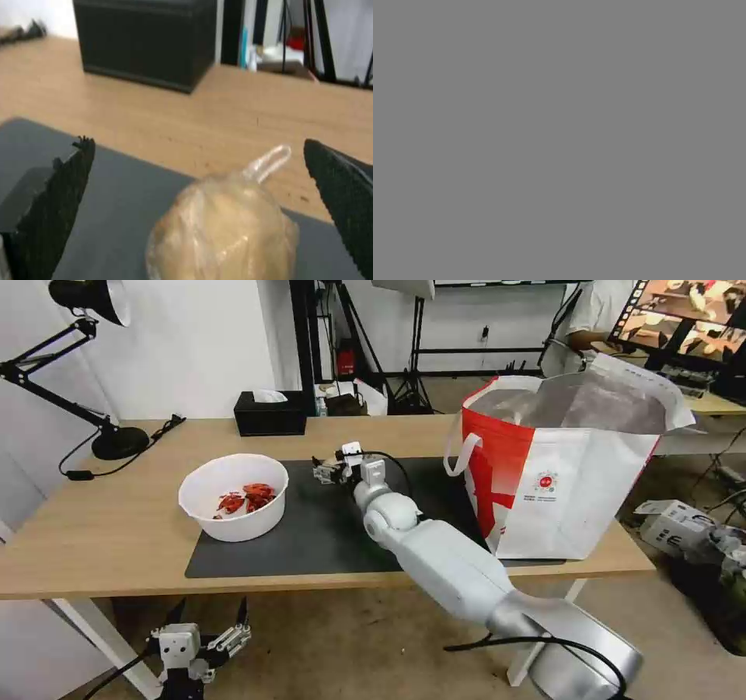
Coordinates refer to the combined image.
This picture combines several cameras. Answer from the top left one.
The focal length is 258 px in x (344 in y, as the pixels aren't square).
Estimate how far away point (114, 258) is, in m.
0.177
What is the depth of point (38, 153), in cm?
26.1
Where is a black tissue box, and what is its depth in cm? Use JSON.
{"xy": [144, 32], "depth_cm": 36.9}
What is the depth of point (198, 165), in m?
0.246
